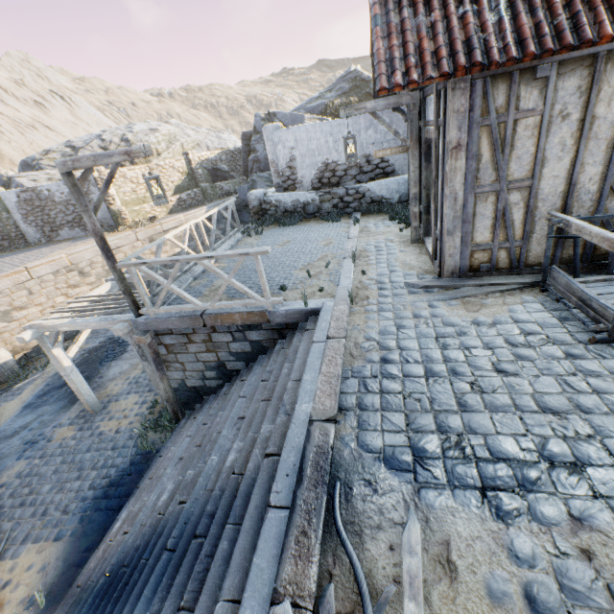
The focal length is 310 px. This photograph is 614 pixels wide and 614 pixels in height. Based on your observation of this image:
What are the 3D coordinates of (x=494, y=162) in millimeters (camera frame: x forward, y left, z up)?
(4332, -2647, 2037)

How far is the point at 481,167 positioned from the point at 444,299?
77.2 inches

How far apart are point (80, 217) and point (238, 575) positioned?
20.8 metres

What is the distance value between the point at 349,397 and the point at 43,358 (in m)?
14.6

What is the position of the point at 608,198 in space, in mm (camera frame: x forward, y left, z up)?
(4305, -4231, 1527)

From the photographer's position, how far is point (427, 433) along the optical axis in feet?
9.45

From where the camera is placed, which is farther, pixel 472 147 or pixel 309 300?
pixel 309 300

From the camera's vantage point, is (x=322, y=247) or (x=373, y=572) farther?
(x=322, y=247)

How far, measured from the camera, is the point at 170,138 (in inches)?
1048

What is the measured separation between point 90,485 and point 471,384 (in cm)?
819

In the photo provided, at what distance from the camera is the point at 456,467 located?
256 cm

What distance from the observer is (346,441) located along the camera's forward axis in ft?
9.69

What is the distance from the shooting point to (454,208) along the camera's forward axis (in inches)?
185

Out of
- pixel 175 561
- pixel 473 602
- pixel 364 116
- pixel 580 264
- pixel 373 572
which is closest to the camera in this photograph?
pixel 473 602

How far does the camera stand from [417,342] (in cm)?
405

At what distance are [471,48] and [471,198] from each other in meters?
1.81

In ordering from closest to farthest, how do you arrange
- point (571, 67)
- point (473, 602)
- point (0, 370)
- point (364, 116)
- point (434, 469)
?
1. point (473, 602)
2. point (434, 469)
3. point (571, 67)
4. point (364, 116)
5. point (0, 370)

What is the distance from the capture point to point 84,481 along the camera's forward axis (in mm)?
7039

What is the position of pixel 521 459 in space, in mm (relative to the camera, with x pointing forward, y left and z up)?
(2523, -1762, -1250)

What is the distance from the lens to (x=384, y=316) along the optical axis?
4754mm

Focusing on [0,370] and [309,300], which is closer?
[309,300]

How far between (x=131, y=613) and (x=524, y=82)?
24.6ft

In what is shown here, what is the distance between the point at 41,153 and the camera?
2481 centimetres
